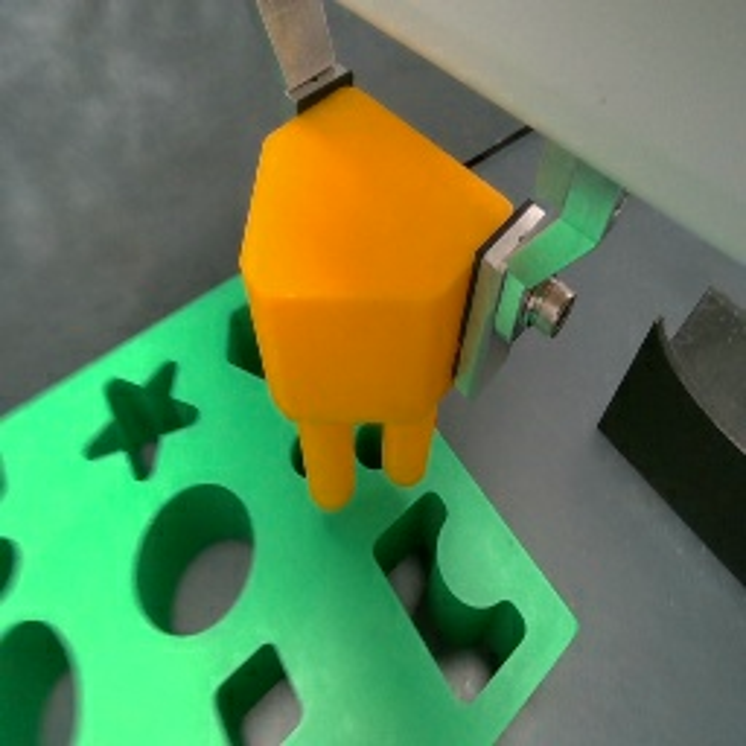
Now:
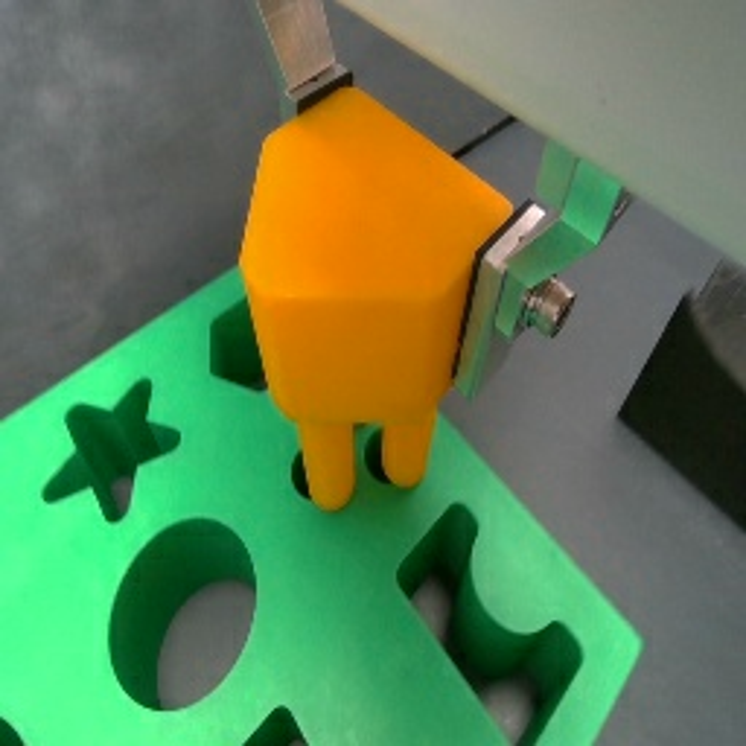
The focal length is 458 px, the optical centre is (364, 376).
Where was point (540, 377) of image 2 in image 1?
[528, 384]
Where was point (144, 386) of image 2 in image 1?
[169, 367]
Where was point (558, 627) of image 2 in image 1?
[509, 607]
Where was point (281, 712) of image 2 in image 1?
[269, 647]
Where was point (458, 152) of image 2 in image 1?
[472, 161]
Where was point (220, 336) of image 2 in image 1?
[237, 327]
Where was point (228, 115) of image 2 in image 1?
[254, 123]
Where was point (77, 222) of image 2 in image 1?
[118, 217]
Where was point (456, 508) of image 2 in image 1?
[431, 497]
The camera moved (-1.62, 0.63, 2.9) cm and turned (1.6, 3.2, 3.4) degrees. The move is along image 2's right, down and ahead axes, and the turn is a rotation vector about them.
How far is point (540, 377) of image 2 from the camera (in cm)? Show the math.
In image 1: (528, 384)
Lens distortion: small
With the camera's turn undone = (528, 384) rotated by (-1.6, -3.2, -3.4) degrees = (500, 388)
Shift in x = 500 - 540 = -40 px
Pixels from centre = 500 - 364 = 136 px
Depth = (focal length * move right - pixels from centre * move ahead) / shift = (458 * (-1.62) - 136 * 2.9) / (-40) = (-741.96 - 394.4) / (-40) = -1136.36 / (-40) = 28.4 cm
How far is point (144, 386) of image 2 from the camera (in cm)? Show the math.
In image 1: (169, 367)
Lens distortion: small
With the camera's turn undone = (169, 367) rotated by (-1.6, -3.2, -3.4) degrees = (138, 392)
Shift in x = 138 - 144 = -6 px, too small to triangulate
Depth by eye ~ 22.2 cm
